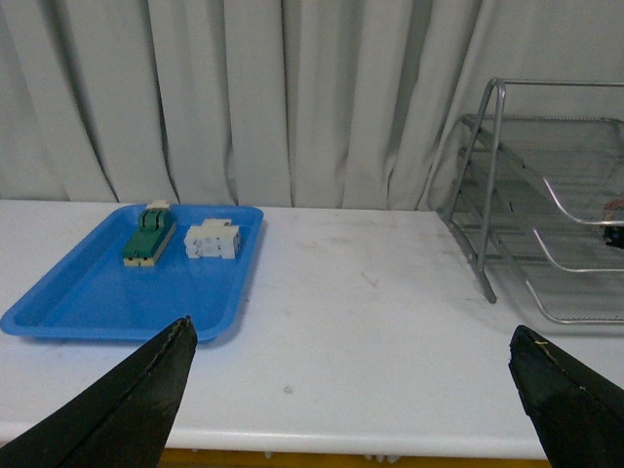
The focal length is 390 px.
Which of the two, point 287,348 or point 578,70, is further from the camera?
point 578,70

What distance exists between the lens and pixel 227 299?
18.78 inches

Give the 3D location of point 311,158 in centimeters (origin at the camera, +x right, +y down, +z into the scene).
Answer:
(0.0, -14.5, 69.3)

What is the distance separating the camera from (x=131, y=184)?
2.419ft

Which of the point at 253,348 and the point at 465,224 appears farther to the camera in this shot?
the point at 465,224

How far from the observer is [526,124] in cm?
64.4

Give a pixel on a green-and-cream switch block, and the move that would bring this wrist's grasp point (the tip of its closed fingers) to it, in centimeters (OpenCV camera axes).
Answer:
(149, 237), offset (-26.2, -2.5, 50.4)

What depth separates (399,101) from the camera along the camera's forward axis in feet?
2.126

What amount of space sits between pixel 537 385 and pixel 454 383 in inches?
14.21

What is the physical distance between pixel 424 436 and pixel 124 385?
0.354 m

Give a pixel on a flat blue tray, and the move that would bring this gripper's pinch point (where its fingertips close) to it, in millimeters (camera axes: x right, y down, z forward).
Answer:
(68, 303), offset (-330, 63, 408)

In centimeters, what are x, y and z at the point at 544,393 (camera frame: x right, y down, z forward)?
(5.1, 3.4, 8.5)

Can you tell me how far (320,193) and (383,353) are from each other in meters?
0.369

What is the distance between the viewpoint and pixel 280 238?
0.663 meters

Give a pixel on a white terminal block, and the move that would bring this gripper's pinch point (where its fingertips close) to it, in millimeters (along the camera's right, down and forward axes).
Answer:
(213, 241), offset (-159, -19, 492)

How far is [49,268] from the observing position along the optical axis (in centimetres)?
58.0

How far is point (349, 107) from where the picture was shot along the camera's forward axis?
0.650m

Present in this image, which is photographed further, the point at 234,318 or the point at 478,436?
the point at 234,318

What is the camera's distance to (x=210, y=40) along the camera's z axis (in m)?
0.586

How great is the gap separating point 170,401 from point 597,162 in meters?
0.805
